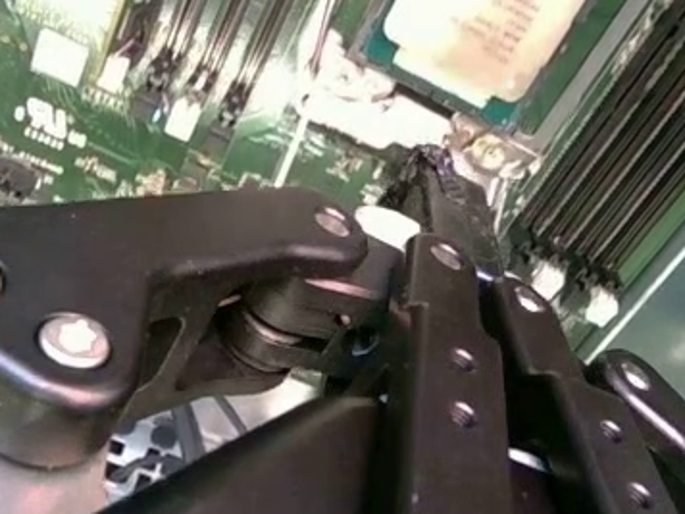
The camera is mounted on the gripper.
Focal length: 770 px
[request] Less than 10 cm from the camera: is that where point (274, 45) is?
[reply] no
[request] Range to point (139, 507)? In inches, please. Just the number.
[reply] 2.6
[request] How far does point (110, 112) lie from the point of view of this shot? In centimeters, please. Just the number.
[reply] 22.2
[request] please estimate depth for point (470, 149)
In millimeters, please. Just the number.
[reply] 216
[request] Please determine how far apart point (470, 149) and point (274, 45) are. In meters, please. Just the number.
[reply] 0.061
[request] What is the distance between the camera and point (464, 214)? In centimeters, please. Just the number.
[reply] 15.3
